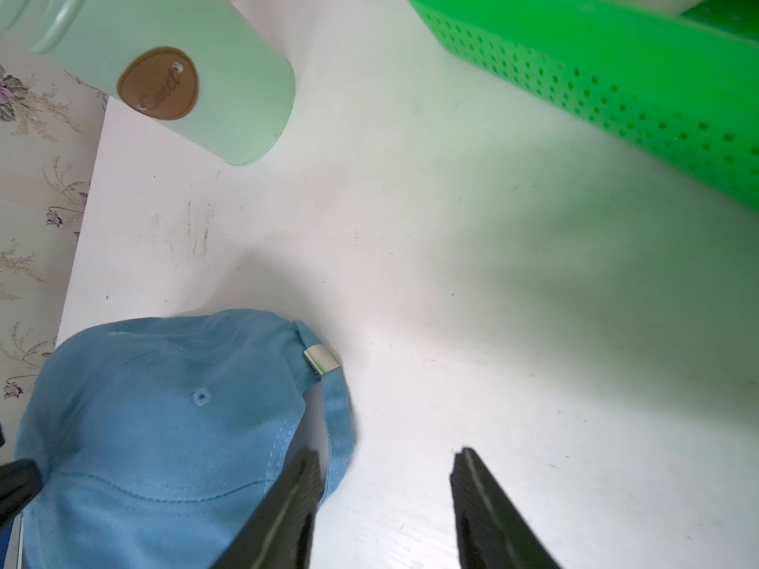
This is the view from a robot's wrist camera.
**Question:** To get to the blue cap seen at <165, 411>, must the green perforated basket seen at <741, 137> move right or left in the picture?
**Answer:** Left.

**Question:** The green perforated basket seen at <741, 137> remains still. In the picture, must the blue cap seen at <165, 411> travel down or up to get to it?
**Answer:** Up.

**Question:** Determine whether a 0.07 meters forward translation of the gripper leaves the fingertips short of the point level with the blue cap seen at <165, 411>.
**Answer:** No.

